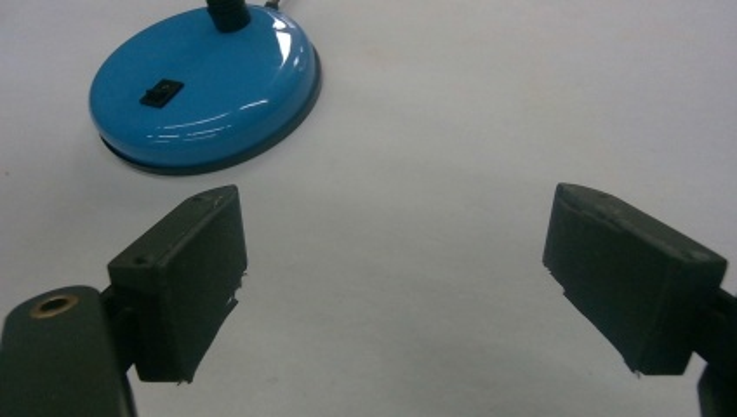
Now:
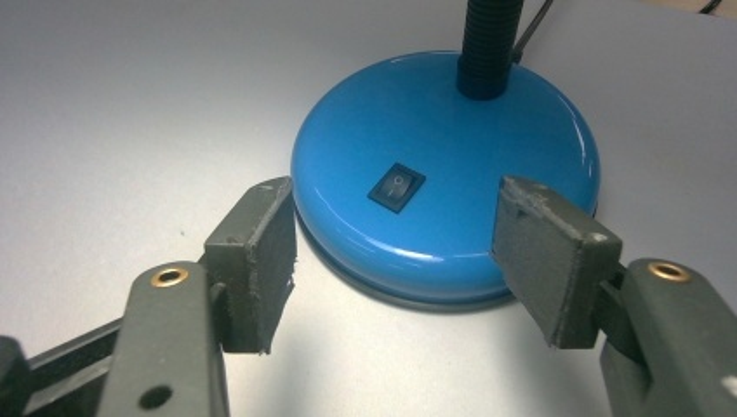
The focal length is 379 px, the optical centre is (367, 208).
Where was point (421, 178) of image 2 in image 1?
[181, 84]
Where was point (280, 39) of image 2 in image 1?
[94, 28]
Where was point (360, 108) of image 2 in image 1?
[141, 52]
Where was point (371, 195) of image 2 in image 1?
[141, 100]
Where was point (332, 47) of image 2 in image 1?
[139, 27]
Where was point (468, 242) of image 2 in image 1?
[211, 113]
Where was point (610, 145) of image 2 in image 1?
[340, 51]
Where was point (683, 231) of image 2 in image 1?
[378, 91]
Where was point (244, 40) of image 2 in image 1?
[61, 34]
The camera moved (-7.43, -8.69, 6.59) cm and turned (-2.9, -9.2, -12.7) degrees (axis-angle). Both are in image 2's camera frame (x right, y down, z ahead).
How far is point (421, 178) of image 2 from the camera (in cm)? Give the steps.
In image 1: (181, 84)
Lens distortion: small
Corrected for the turn = (181, 84) rotated by (2.9, 9.2, 12.7) degrees = (280, 40)
Parallax in x = 280 − 421 = -141 px
Pixels from centre = 280 − 367 = -87 px
Depth = (focal length × move right − pixels from centre × move ahead) ÷ parallax = (379 × (-7.43) − (-87) × 6.59) ÷ (-141) = (-2815.97 − (-573.33)) ÷ (-141) = -2242.64 ÷ (-141) = 15.9 cm
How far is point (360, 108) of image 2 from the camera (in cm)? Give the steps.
In image 1: (141, 52)
Lens distortion: small
Corrected for the turn = (141, 52) rotated by (2.9, 9.2, 12.7) degrees = (251, 3)
Parallax in x = 251 − 360 = -109 px
Pixels from centre = 251 − 367 = -116 px
Depth = (focal length × move right − pixels from centre × move ahead) ÷ parallax = (379 × (-7.43) − (-116) × 6.59) ÷ (-109) = (-2815.97 − (-764.44)) ÷ (-109) = -2051.53 ÷ (-109) = 18.8 cm
